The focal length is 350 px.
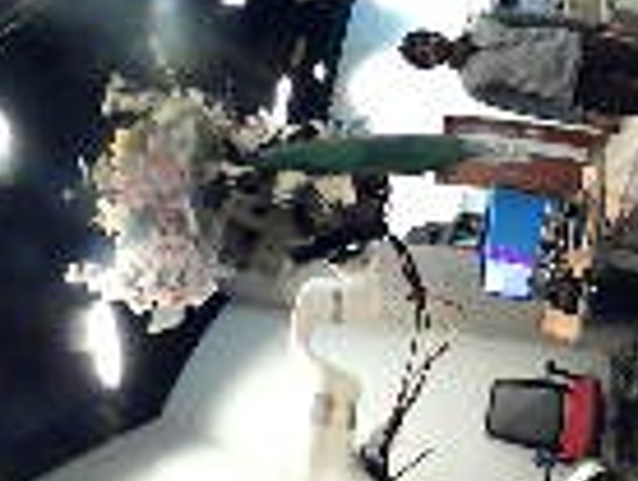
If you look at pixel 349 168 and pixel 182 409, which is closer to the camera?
pixel 349 168

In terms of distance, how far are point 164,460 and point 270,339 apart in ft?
4.119

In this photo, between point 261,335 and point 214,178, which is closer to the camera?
point 214,178

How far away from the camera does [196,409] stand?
2.564m

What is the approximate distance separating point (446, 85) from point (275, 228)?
430.2cm

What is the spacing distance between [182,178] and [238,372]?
264.2 cm

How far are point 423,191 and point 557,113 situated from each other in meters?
2.617

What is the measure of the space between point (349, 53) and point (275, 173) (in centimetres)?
491.9

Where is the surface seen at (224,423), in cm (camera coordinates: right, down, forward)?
(-76.1, 124.6, 237.1)

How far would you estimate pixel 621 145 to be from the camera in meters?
2.506

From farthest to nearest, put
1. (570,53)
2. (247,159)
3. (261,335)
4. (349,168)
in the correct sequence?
(261,335) → (570,53) → (247,159) → (349,168)

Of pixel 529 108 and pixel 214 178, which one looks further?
pixel 529 108

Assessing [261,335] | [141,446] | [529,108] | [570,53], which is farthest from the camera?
[261,335]

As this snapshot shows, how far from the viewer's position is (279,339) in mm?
2919

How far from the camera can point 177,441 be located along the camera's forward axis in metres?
2.286

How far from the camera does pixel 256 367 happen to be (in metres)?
2.733

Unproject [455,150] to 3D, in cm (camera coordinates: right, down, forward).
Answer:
(10.2, -7.6, 26.9)

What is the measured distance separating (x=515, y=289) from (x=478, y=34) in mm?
1414

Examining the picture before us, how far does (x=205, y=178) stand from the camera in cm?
40.7

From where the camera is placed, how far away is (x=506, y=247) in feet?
5.939

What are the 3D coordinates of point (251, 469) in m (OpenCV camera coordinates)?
(-0.517, 1.371, 1.953)

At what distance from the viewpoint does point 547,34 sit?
1.209m

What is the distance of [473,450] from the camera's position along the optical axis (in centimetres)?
174.7
